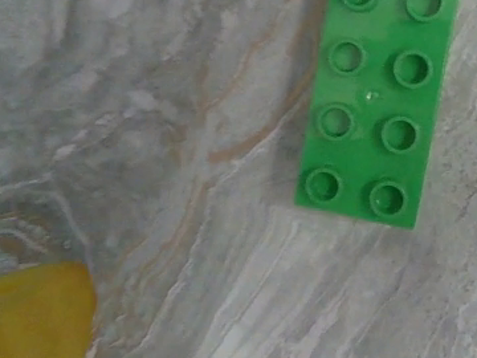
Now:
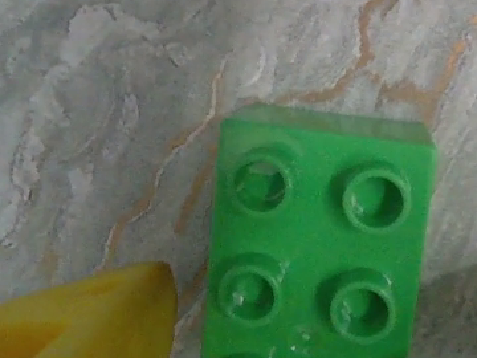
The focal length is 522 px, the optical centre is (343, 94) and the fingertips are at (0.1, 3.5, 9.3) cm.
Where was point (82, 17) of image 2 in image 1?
out of view
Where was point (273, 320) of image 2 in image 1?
[359, 73]
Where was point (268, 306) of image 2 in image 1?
[356, 65]
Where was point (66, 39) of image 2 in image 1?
out of view
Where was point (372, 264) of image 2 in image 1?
[420, 45]
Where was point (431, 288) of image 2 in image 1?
[453, 98]
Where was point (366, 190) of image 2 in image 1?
out of view
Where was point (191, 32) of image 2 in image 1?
out of view
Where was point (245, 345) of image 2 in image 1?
[341, 89]
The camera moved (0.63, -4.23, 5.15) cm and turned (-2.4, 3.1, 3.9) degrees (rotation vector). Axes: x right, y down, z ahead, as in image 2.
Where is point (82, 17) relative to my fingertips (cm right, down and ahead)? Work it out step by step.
Match in image 1: out of view, so can't triangulate
Estimated depth ~ 9.4 cm
Right of the camera = (x - centre x) * depth / focal length = (82 - 343) * 9.4 / 522 = -4.7 cm
Down from the camera = (y - centre y) * depth / focal length = (17 - 94) * 9.4 / 522 = -1.4 cm
From the fingertips = (right, down, depth) - fingertips = (-4.7, -1.4, 9.4) - (0.1, 3.5, 9.3) = (-4.8, -4.9, 0.1) cm
Is that point where the fingertips would close? no
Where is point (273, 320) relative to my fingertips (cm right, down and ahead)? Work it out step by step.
Match in image 1: (359, 73)
Lens distortion: small
Corrected for the turn = (359, 73) rotated by (2.4, -3.1, -3.9) degrees = (329, 51)
Parallax in y = 51 - 320 = -269 px
Pixels from centre = 51 - 94 = -43 px
Depth = (focal length * move down - pixels from centre * move ahead) / parallax = (522 * (-4.23) - (-43) * 5.15) / (-269) = (-2208.06 - (-221.45)) / (-269) = -1986.61 / (-269) = 7.4 cm
Right of the camera = (x - centre x) * depth / focal length = (273 - 343) * 7.4 / 522 = -1.0 cm
Down from the camera = (y - centre y) * depth / focal length = (320 - 94) * 7.4 / 522 = 3.2 cm
From the fingertips = (right, down, depth) - fingertips = (-1.0, 3.2, 7.4) - (0.1, 3.5, 9.3) = (-1.1, -0.3, -1.9) cm
Is that point where the fingertips would close? maybe
